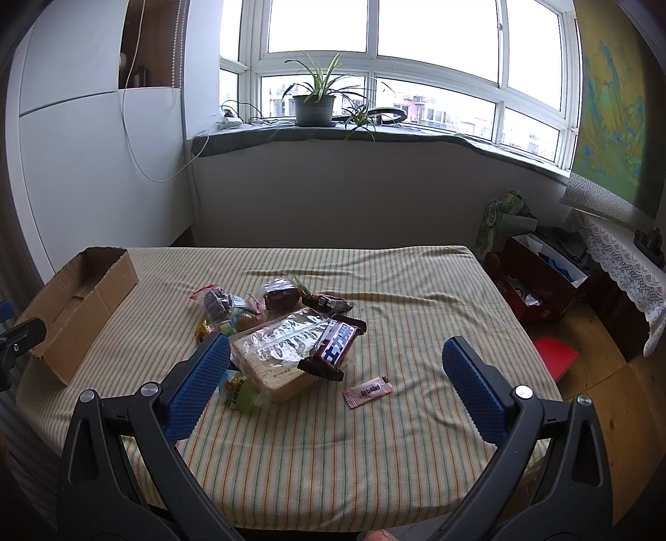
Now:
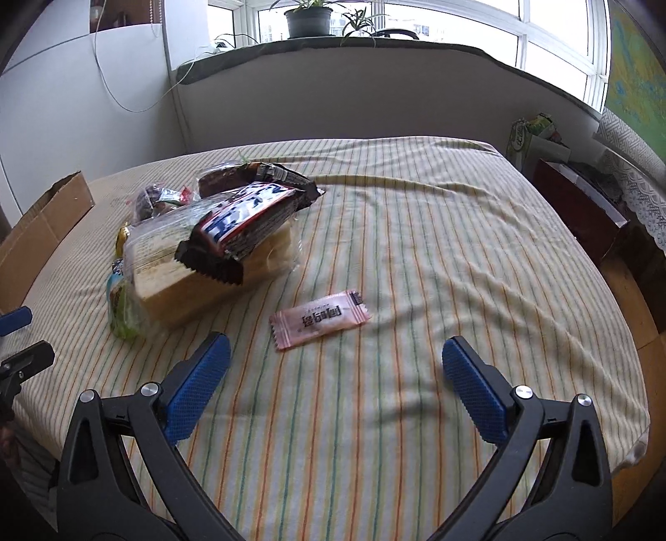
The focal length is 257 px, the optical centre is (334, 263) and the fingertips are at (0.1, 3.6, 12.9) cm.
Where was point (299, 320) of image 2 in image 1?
[359, 393]
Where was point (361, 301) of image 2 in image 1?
[387, 381]
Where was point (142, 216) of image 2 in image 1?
[217, 316]
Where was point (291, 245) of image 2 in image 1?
[347, 352]
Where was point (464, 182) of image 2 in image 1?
[443, 292]
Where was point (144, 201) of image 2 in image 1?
[217, 304]
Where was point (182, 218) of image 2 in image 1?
[281, 337]
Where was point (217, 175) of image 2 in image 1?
[278, 293]
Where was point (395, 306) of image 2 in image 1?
[405, 382]
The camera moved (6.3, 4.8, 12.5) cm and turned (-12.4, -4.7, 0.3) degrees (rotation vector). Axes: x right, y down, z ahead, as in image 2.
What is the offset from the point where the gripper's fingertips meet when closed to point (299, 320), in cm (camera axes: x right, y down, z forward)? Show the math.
Match in image 1: (359, 393)
Lens distortion: small
With the camera's turn undone = (359, 393) rotated by (12.4, 4.7, -0.3) degrees = (378, 330)
Shift in x = 378 - 299 = 79 px
Pixels from centre = 378 - 334 = 44 px
Depth = (focal length * move right - pixels from centre * move ahead) / shift = (257 * 6.3 - 44 * 12.5) / 79 = (1619.1 - 550) / 79 = 1069.1 / 79 = 13.5 cm
Right of the camera = (x - centre x) * depth / focal length = (299 - 334) * 13.5 / 257 = -1.8 cm
Down from the camera = (y - centre y) * depth / focal length = (320 - 263) * 13.5 / 257 = 3.0 cm
Offset = (right, down, depth) - fingertips = (-1.8, 3.0, 13.5) - (0.1, 3.6, 12.9) = (-1.9, -0.6, 0.6) cm
If I closed now, would that point be between the fingertips? maybe
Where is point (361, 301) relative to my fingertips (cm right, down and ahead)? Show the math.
Match in image 1: (387, 381)
Lens distortion: too large to triangulate
Depth by eye: about 13.7 cm
Right of the camera = (x - centre x) * depth / focal length = (361 - 334) * 13.7 / 257 = 1.4 cm
Down from the camera = (y - centre y) * depth / focal length = (301 - 263) * 13.7 / 257 = 2.0 cm
Offset = (right, down, depth) - fingertips = (1.4, 2.0, 13.7) - (0.1, 3.6, 12.9) = (1.3, -1.6, 0.8) cm
If I closed now, would that point be between the fingertips? maybe
